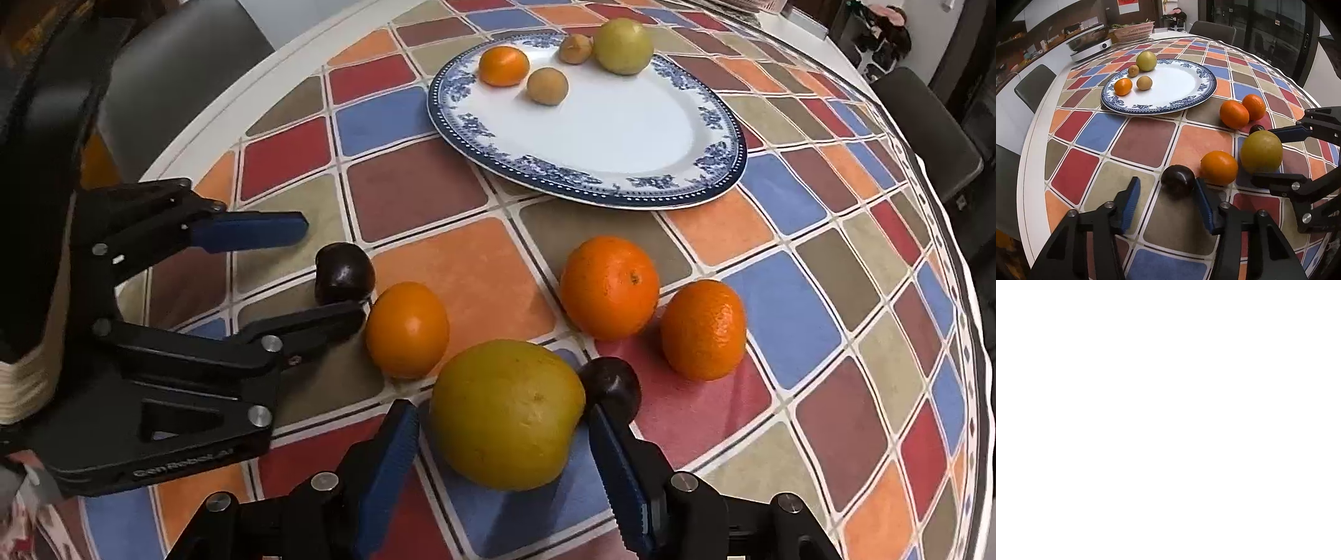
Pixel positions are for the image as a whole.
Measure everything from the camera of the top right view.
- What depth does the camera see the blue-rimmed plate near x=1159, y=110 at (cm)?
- 16.7 centimetres
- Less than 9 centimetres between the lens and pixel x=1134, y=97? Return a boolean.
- false
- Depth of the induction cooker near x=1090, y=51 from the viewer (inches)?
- 17.4 inches
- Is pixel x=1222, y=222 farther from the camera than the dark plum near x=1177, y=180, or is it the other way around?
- the dark plum near x=1177, y=180
